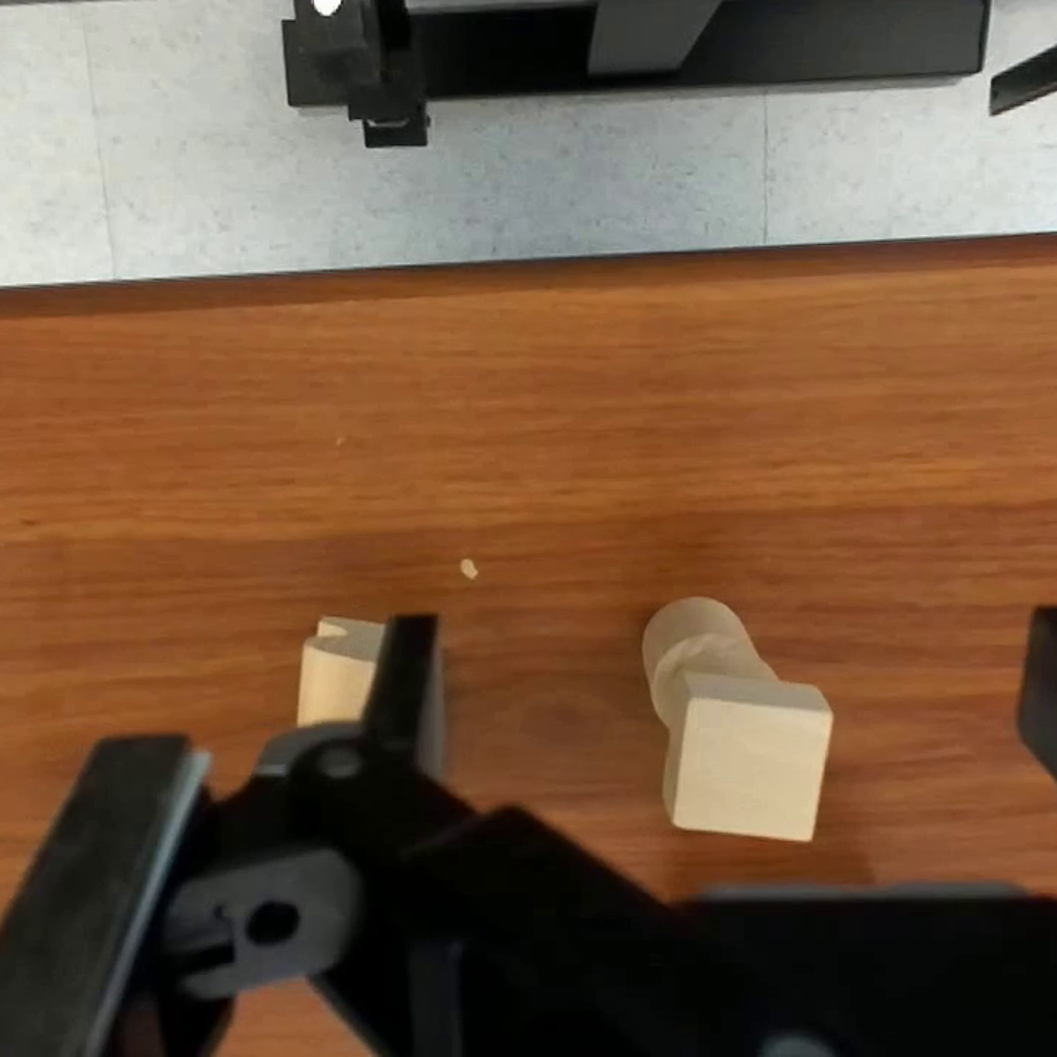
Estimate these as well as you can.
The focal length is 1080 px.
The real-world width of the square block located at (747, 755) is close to 0.03 m.
